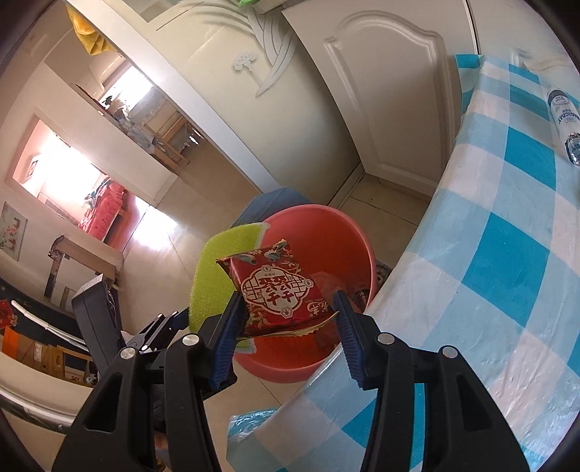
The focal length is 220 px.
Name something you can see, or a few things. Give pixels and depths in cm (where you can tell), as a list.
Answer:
- red snack packet [279,287]: 11.4 cm
- blue-and-white checked tablecloth [508,254]

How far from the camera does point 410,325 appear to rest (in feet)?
0.353

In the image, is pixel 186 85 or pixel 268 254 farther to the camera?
pixel 186 85

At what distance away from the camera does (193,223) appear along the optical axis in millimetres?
1507

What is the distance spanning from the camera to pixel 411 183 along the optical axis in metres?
0.640

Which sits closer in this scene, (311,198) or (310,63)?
(310,63)

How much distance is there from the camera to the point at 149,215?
2175 mm

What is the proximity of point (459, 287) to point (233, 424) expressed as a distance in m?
0.236

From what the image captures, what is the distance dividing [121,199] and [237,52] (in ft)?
13.547

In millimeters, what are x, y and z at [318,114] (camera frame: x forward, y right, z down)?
(633, 85, -401)

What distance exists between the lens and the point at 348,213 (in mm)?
865

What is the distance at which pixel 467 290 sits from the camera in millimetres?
97

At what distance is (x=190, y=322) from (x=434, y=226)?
0.802 feet

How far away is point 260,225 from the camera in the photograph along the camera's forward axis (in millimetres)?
220

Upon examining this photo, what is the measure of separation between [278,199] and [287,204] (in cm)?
2.0

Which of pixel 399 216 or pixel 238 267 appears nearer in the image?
pixel 238 267

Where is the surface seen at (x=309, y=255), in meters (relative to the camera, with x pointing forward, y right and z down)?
(0.385, 0.031, 0.026)

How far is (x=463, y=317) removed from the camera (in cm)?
9.3
